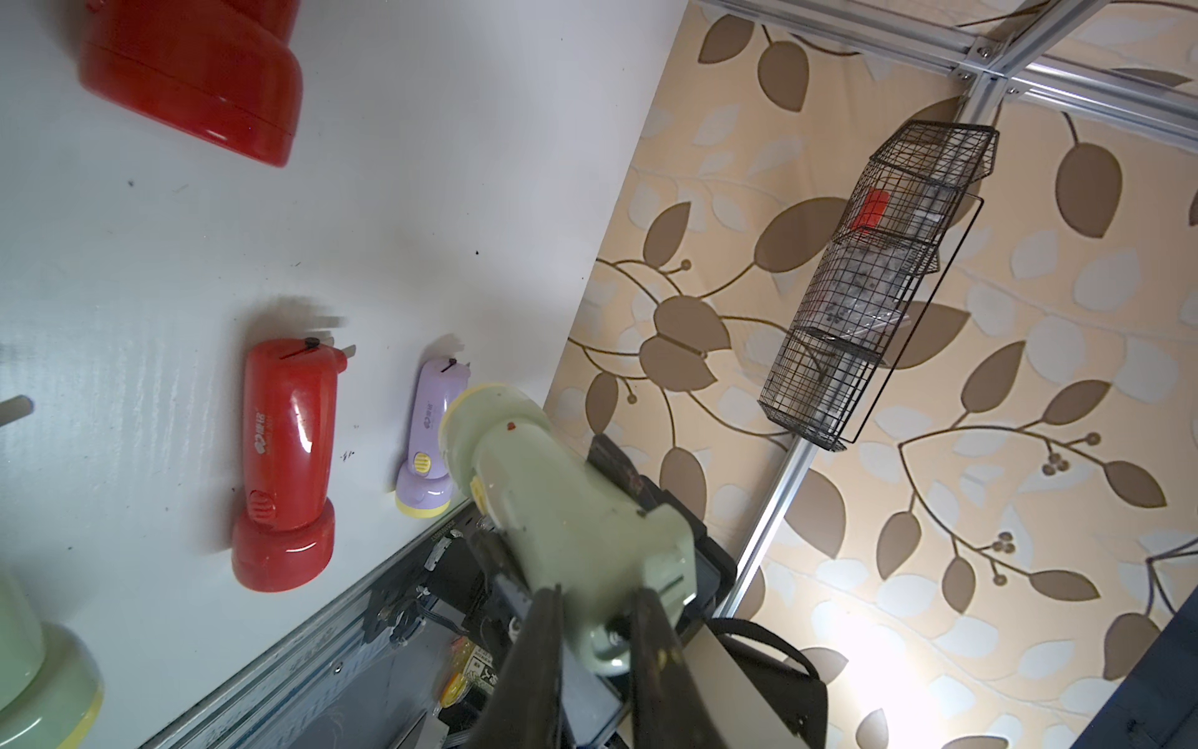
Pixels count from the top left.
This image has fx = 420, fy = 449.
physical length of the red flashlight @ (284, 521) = 123 millimetres
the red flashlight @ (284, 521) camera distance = 209 millimetres
